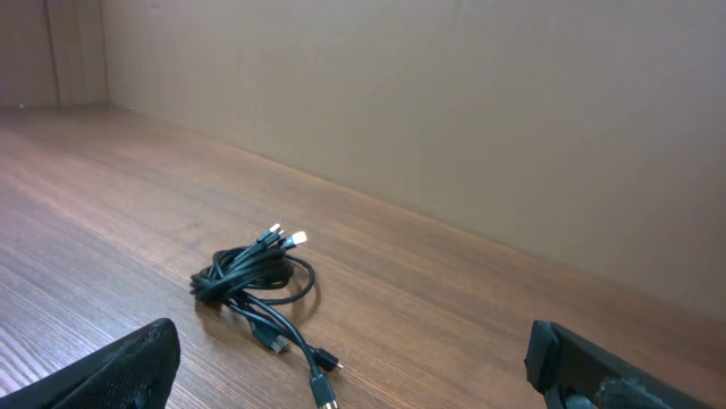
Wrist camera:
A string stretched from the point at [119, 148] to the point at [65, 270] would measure 15.1 inches.
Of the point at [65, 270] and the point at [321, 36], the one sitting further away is the point at [321, 36].
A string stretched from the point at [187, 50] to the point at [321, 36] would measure 13.3 inches.
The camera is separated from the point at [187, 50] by 31.0 inches.
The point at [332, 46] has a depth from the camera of 25.2 inches.
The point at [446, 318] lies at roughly 16.2 inches from the camera.
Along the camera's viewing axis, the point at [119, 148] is 26.6 inches out.
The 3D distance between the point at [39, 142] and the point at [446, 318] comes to 28.7 inches.
